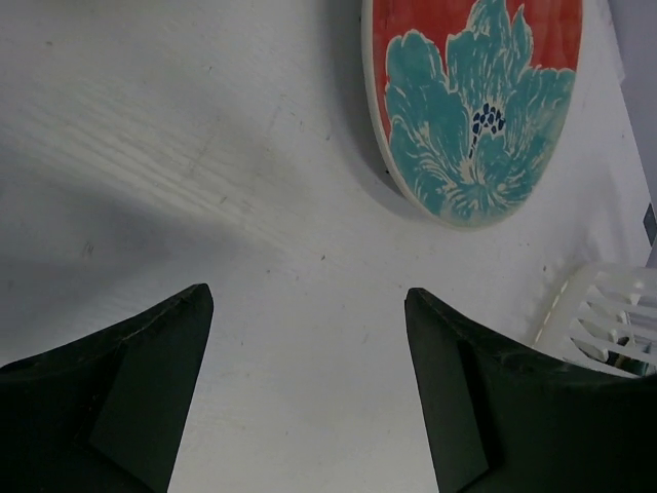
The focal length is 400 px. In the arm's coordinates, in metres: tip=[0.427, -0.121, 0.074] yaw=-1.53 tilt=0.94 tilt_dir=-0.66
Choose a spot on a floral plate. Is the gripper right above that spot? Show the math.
Floral plate: at (470, 77)
Going straight down, the gripper lands at: (239, 269)
Gap right in the picture ≈ 0.154 m
Gap up in the picture ≈ 0.099 m
Picture right, in the arm's axes = (cos(yaw), sin(yaw)) = (cos(-1.53), sin(-1.53)) = (0.041, -0.999)
Picture up, in the arm's axes = (-sin(yaw), cos(yaw)) = (0.999, 0.041)
Move = gap right × picture right + gap up × picture up = 0.154 × (0.041, -0.999) + 0.099 × (0.999, 0.041) = (0.105, -0.150) m
Target = tip + move = (0.427, -0.121) + (0.105, -0.150) = (0.532, -0.271) m
Distance to move = √(0.105² + (-0.150)²) = 0.183 m
Lined up (within 0.02 m)? 0.183 ≥ 0.02, so no
